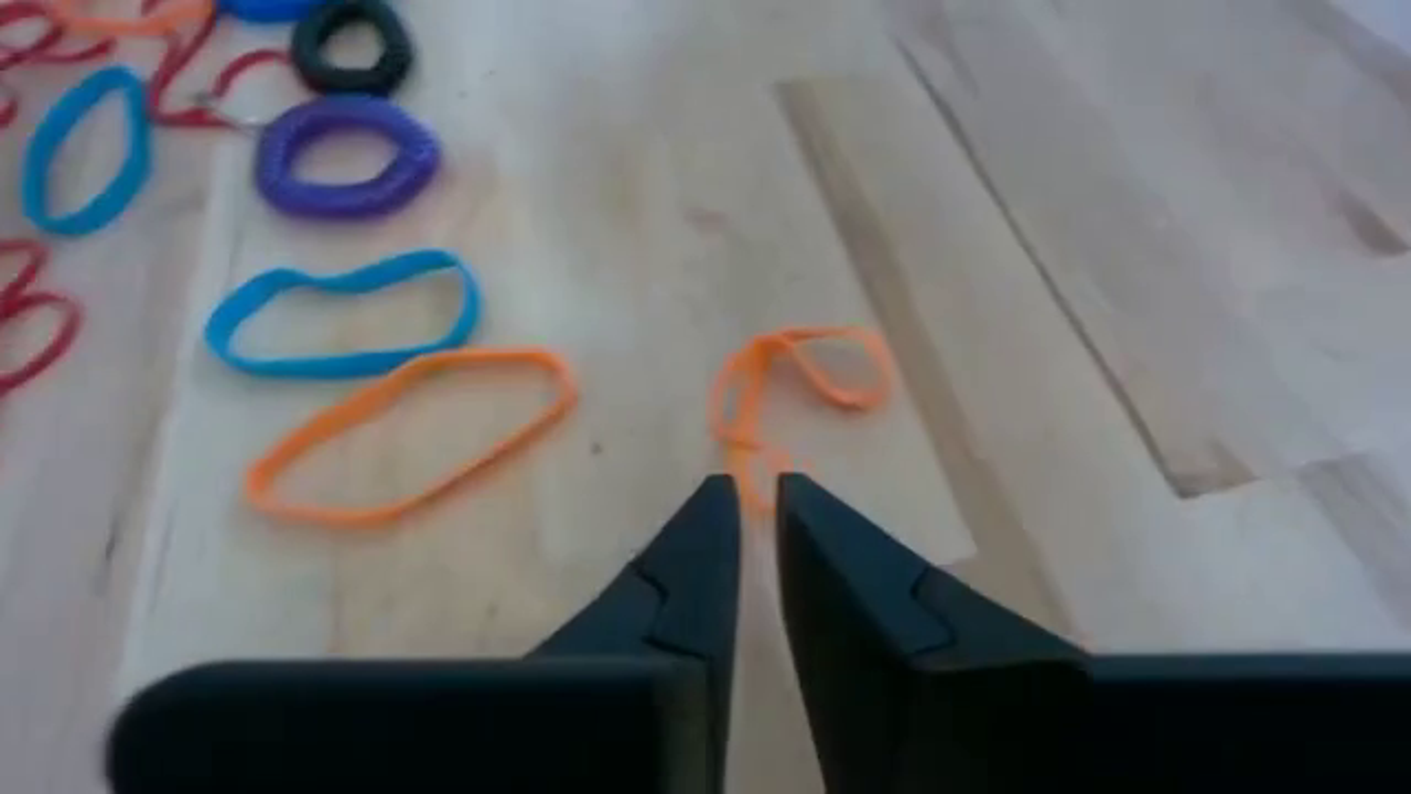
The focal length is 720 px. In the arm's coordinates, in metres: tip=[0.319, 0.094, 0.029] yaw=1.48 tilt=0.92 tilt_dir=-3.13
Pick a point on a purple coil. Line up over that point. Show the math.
Purple coil: pixel (375, 197)
Going straight down, the gripper lands at: (782, 596)
Gap right in the picture: about -0.108 m
Gap up in the picture: about 0.114 m
Picture right, in the arm's axes = (cos(yaw), sin(yaw)) = (cos(1.48), sin(1.48)) = (0.091, 0.996)
Picture up, in the arm's axes = (-sin(yaw), cos(yaw)) = (-0.996, 0.091)
Move = gap right * picture right + gap up * picture up = -0.108 * (0.091, 0.996) + 0.114 * (-0.996, 0.091) = (-0.123, -0.097) m
Target = tip + move = (0.319, 0.094) + (-0.123, -0.097) = (0.196, -0.003) m
Length of the move = sqrt((-0.123)^2 + (-0.097)^2) = 0.157 m
Already lined up (within 0.02 m)? 0.157 >= 0.02, so no
